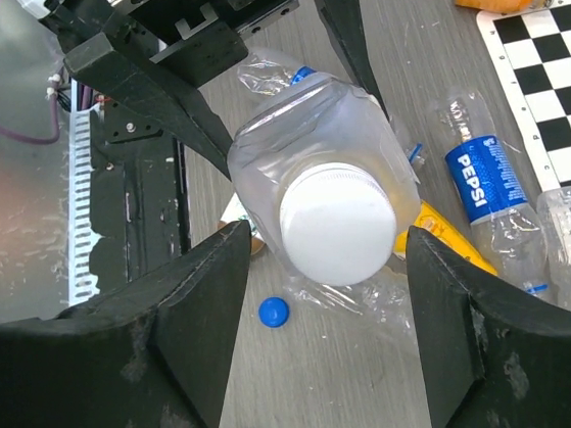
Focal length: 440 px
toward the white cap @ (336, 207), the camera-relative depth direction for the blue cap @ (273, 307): closer
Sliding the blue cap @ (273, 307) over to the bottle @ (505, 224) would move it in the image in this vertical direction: up.
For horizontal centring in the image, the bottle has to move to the left.
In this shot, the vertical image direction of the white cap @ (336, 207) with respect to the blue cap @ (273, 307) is up.
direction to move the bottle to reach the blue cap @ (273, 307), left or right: left
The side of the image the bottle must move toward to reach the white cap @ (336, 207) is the left.
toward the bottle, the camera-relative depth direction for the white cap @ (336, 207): farther
